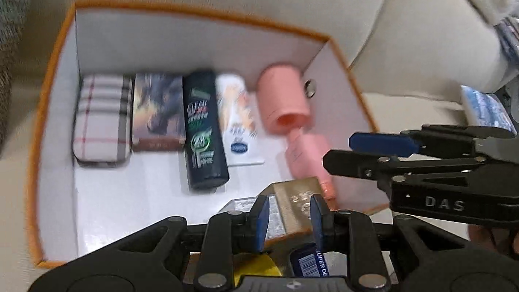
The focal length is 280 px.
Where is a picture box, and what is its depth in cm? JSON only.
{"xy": [157, 113], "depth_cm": 25.1}
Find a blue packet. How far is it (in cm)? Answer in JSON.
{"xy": [310, 262], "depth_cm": 26.7}
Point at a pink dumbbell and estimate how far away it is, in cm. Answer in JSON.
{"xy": [288, 111], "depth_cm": 31.1}
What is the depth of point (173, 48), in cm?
25.4
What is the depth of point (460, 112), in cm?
73.4
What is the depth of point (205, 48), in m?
0.272
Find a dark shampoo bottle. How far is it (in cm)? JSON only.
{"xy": [204, 133], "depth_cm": 25.9}
